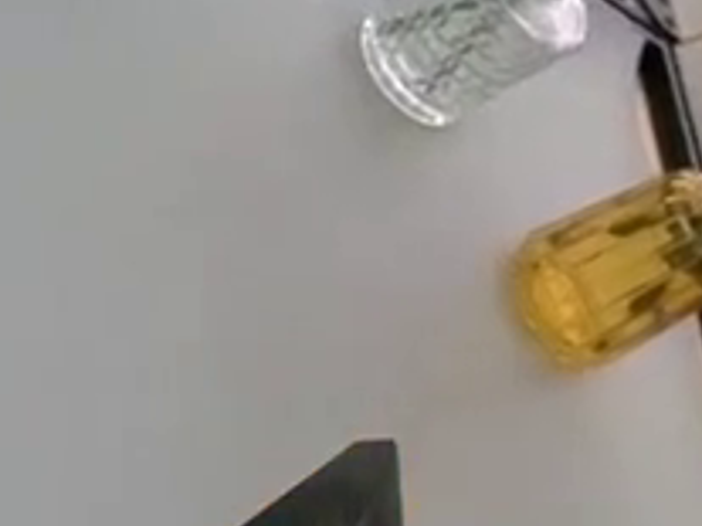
- depth at the surface at (530, 290): 45.4cm.
- the surface at (496, 293) camera range: 47.2cm.
- dist the surface at (496, 293) to the surface at (530, 290): 2.1cm.
- range to the surface at (188, 113): 40.0cm.
- the surface at (113, 35) distance from viewpoint: 39.3cm.
